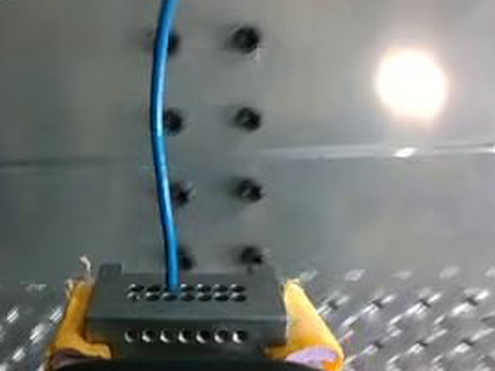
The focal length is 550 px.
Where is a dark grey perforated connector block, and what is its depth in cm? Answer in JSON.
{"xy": [222, 318], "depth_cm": 10.9}
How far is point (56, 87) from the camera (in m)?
0.222
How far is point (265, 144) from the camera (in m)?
0.226
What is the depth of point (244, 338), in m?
0.110
